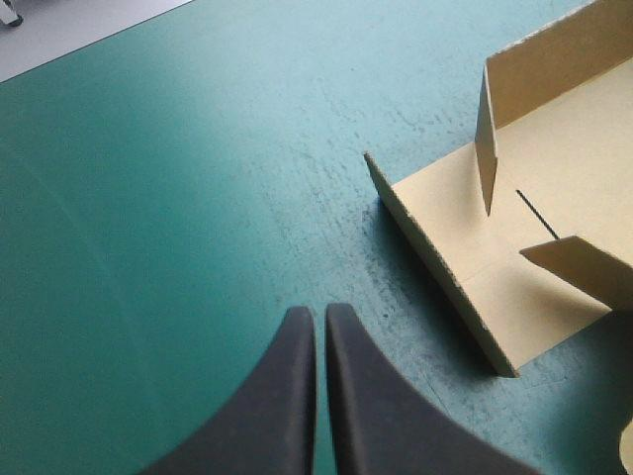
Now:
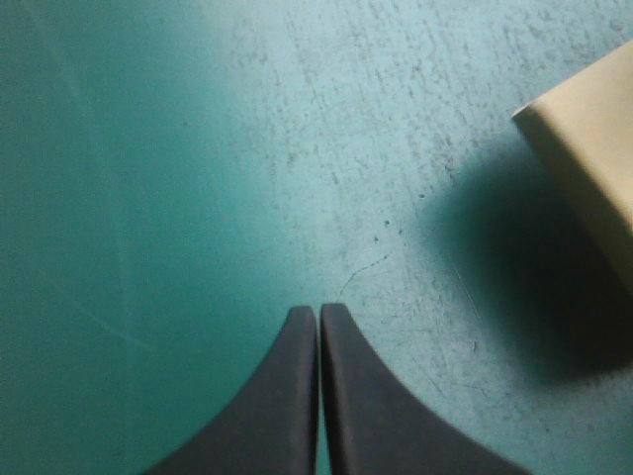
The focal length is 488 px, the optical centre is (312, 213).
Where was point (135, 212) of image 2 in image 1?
[161, 366]
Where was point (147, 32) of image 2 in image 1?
[159, 220]
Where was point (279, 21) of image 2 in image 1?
[256, 194]
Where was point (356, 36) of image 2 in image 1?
[316, 195]
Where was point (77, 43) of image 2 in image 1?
[108, 237]
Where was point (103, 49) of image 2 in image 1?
[127, 239]
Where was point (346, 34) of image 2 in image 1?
[308, 195]
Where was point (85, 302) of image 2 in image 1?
[128, 449]
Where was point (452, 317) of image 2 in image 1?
hidden
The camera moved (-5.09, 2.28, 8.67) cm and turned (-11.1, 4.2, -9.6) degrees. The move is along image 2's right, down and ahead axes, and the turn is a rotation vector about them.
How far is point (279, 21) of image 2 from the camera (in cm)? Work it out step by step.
In image 1: (256, 194)
Lens distortion: small
Corrected for the turn = (256, 194) rotated by (11.1, -4.2, 9.6) degrees = (230, 84)
Parallax in y = 84 - 21 = 63 px
Pixels from centre = 84 - 213 = -129 px
Depth = (focal length * move down - pixels from centre * move ahead) / parallax = (488 * 2.28 - (-129) * 8.67) / 63 = (1112.64 - (-1118.43)) / 63 = 2231.07 / 63 = 35.4 cm
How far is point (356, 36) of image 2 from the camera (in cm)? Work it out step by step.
In image 1: (316, 195)
Lens distortion: small
Corrected for the turn = (316, 195) rotated by (11.1, -4.2, 9.6) degrees = (291, 97)
Parallax in x = 291 - 356 = -65 px
Pixels from centre = 291 - 312 = -21 px
Depth = (focal length * move right - pixels from centre * move ahead) / parallax = (488 * (-5.09) - (-21) * 8.67) / (-65) = (-2483.92 - (-182.07)) / (-65) = -2301.85 / (-65) = 35.4 cm
